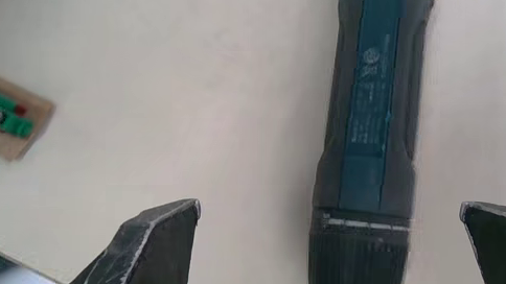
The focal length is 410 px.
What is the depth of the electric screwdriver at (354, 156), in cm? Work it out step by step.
Physical size ≈ 3.4 cm
Edges: (322, 153), (413, 163)
Apparent size = √((413 − 322)² + (163 − 153)²) = 92 px
Depth = focal length × physical size ÷ apparent size = 410 × 3.4 ÷ 92 = 15.2 cm
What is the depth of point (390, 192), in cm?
14.3
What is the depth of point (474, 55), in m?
0.190
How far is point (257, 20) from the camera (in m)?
0.190
